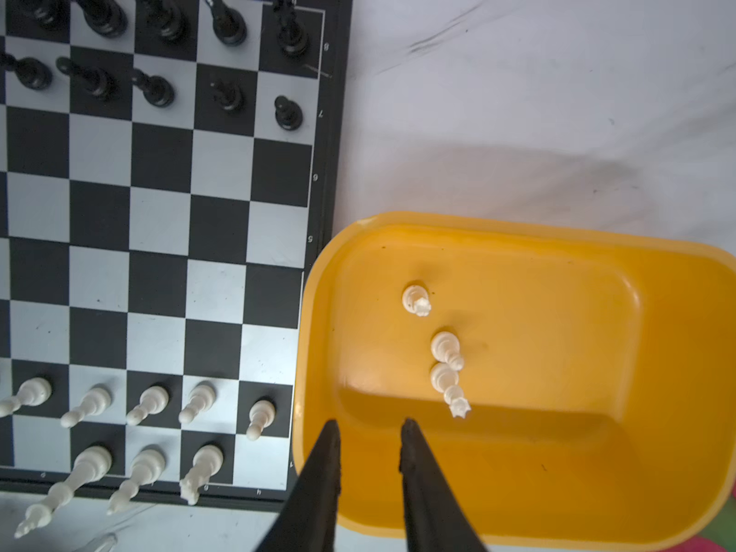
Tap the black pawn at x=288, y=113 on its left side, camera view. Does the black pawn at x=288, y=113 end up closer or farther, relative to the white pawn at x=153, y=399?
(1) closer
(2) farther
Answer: 2
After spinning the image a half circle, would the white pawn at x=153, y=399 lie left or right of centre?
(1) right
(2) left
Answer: 1
